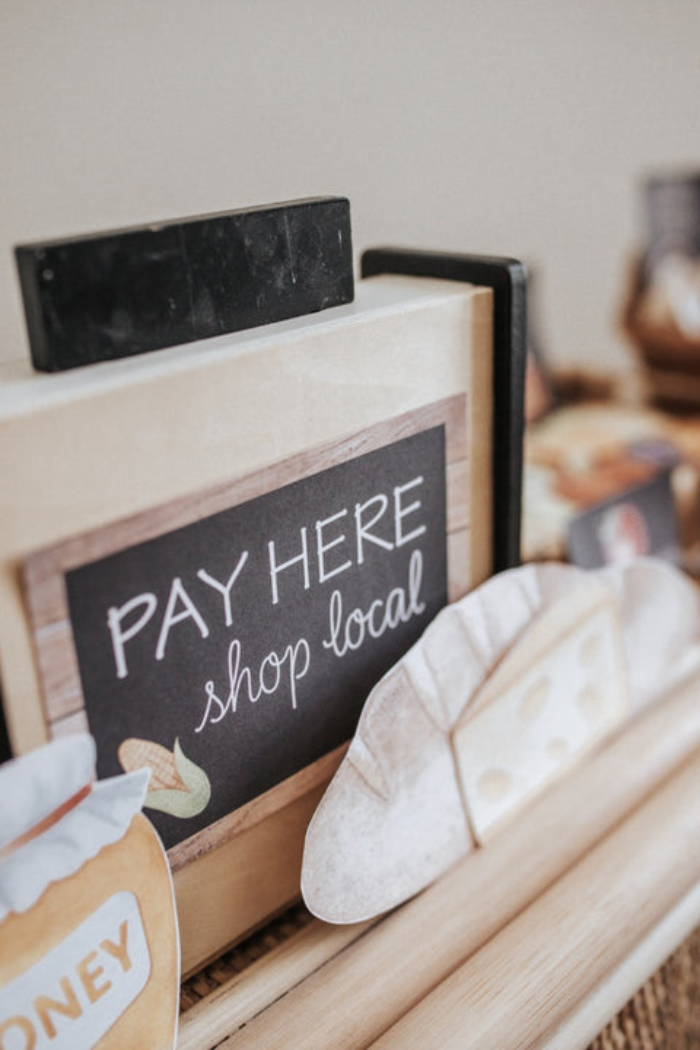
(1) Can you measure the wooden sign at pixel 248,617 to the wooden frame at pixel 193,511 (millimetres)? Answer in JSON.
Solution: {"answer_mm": 44}
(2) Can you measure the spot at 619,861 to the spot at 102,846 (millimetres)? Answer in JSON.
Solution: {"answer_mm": 195}
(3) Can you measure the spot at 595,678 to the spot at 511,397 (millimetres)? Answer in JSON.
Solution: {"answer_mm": 126}
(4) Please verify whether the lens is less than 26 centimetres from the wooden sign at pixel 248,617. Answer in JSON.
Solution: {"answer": false}
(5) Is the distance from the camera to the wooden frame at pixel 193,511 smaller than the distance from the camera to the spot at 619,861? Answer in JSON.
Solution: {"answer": true}
